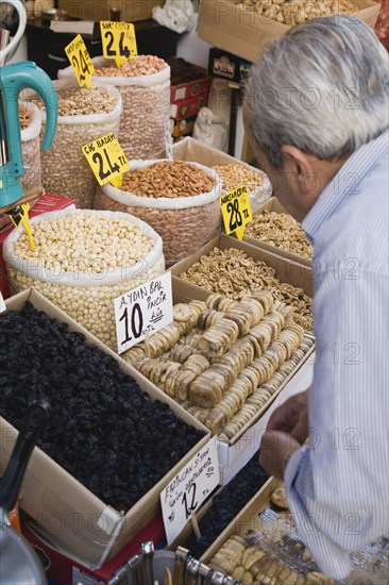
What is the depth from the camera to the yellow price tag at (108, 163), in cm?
249.2
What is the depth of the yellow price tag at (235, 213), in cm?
262.3
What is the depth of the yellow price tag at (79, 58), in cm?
263.3
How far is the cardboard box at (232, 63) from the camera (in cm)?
385.2
